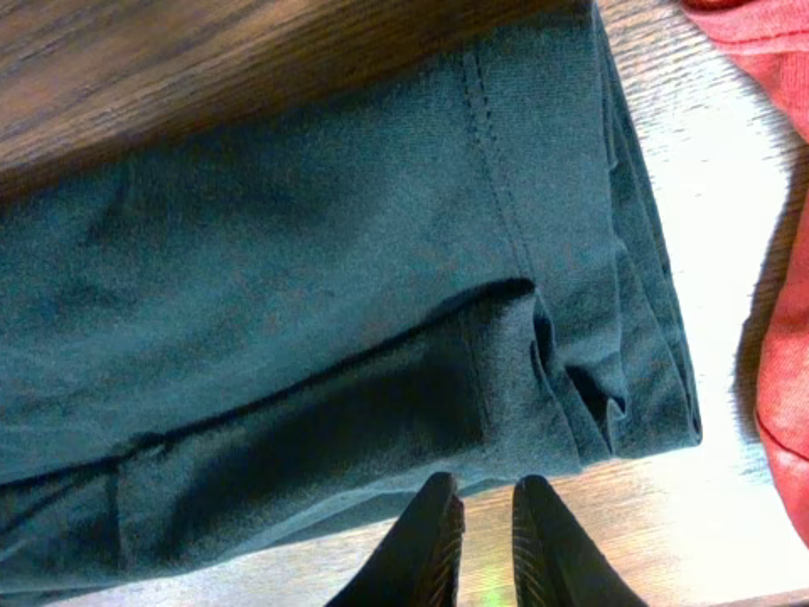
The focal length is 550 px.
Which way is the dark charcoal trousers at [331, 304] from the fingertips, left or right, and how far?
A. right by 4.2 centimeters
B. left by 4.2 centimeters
B
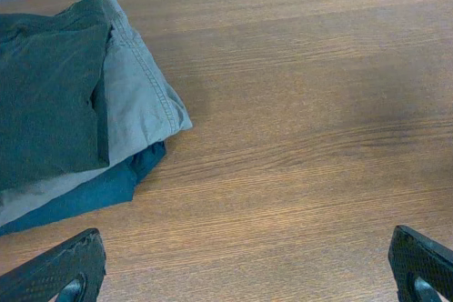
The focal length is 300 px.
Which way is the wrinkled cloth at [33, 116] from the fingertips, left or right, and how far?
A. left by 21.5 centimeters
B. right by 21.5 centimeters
A
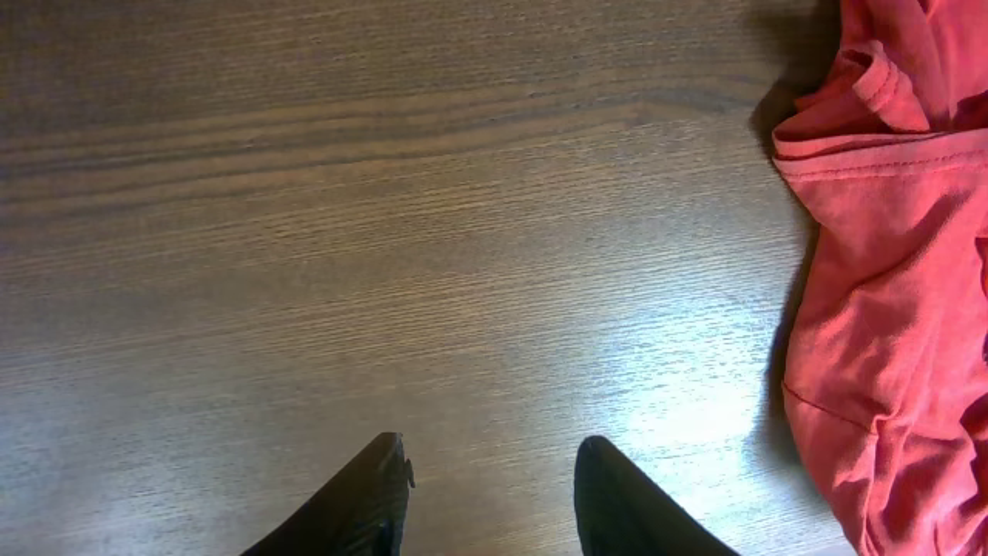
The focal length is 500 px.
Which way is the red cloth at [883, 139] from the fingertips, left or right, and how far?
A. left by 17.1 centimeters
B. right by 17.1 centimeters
B
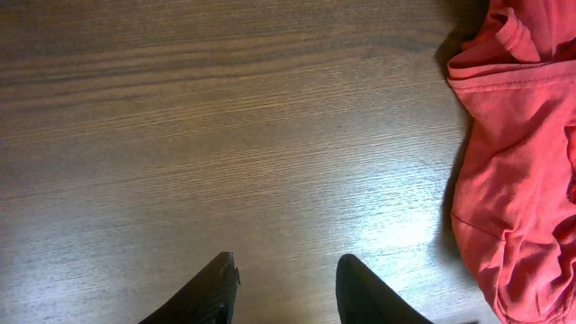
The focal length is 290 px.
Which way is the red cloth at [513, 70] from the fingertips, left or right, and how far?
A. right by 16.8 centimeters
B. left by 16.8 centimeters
A
